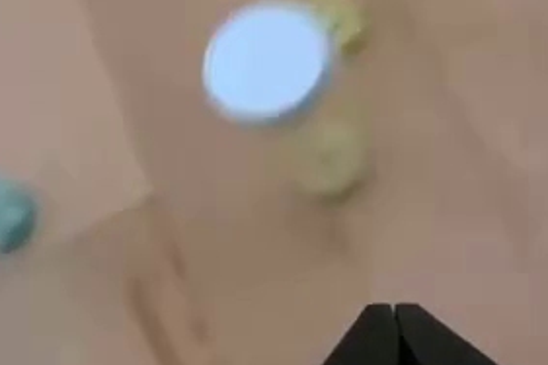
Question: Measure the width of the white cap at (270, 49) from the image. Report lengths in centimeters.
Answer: 2.8

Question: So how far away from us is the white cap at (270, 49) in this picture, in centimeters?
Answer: 13.1

